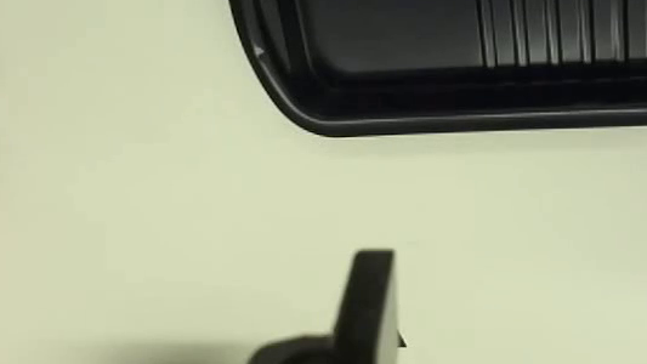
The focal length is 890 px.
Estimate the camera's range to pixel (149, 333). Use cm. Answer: 65.6 cm
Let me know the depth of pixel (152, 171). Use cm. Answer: 58.6 cm
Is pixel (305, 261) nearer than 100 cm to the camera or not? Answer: yes
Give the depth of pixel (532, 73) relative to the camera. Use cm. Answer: 47.3 cm
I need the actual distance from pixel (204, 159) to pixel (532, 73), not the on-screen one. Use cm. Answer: 21.3 cm
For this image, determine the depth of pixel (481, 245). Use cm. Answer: 54.0 cm
